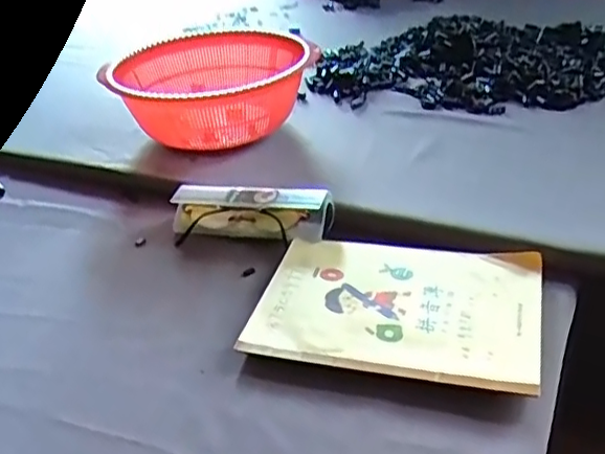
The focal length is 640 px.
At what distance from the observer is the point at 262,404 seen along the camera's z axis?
0.436m

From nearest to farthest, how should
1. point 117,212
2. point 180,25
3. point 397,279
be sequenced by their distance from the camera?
point 397,279, point 117,212, point 180,25

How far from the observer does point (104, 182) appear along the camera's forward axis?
72.1cm

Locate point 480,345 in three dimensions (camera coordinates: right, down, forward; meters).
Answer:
(0.124, 0.082, 0.447)

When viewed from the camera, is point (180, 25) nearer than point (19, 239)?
No

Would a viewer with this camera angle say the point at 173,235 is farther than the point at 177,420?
Yes

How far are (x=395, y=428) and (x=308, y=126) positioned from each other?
48.4cm

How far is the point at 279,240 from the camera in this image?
0.592 meters

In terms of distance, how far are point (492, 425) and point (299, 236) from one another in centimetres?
26.5

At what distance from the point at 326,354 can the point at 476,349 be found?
0.342ft

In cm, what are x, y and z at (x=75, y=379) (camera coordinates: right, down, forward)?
(-16.6, 11.1, 47.1)

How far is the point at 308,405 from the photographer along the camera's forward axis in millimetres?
430

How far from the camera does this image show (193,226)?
629 mm

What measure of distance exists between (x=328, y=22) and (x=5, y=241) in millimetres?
820

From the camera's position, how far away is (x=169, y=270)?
583 mm

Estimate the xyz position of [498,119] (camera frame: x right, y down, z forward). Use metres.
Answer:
(0.234, -0.128, 0.769)

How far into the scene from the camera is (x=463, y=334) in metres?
0.459

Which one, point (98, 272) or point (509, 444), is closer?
point (509, 444)

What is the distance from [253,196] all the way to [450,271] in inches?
7.75

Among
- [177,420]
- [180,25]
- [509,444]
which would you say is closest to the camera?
[509,444]

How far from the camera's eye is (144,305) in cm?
54.2

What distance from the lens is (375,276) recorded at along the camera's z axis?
1.730ft

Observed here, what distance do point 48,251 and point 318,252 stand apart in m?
0.267
